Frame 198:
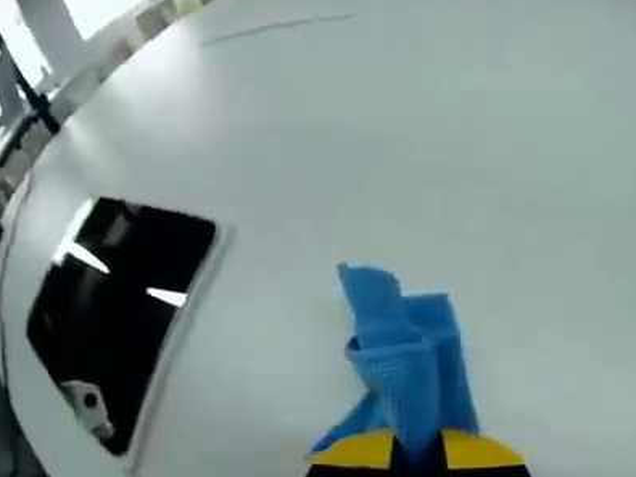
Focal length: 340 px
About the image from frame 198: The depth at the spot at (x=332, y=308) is 16.1cm.
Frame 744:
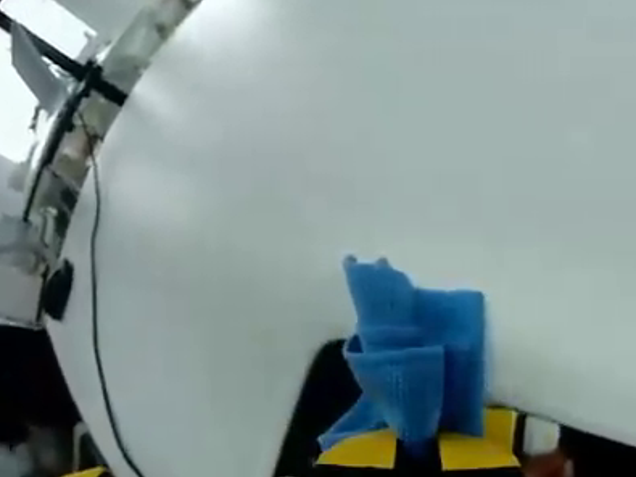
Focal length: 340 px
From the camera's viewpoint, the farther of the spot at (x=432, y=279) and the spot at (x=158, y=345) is the spot at (x=158, y=345).
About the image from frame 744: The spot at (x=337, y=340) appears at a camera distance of 15.1cm.
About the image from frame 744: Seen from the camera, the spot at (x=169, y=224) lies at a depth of 26.8cm.
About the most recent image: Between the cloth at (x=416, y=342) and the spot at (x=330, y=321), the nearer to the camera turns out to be the cloth at (x=416, y=342).
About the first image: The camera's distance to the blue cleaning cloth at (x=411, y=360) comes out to 9.1cm.
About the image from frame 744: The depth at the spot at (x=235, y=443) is 16.9cm.
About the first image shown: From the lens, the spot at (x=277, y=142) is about 25.0cm away.
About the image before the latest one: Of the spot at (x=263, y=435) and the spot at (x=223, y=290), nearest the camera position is the spot at (x=263, y=435).
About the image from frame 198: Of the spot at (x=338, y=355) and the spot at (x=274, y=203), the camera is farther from the spot at (x=274, y=203).
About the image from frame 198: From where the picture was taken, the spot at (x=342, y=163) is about 21.6cm away.
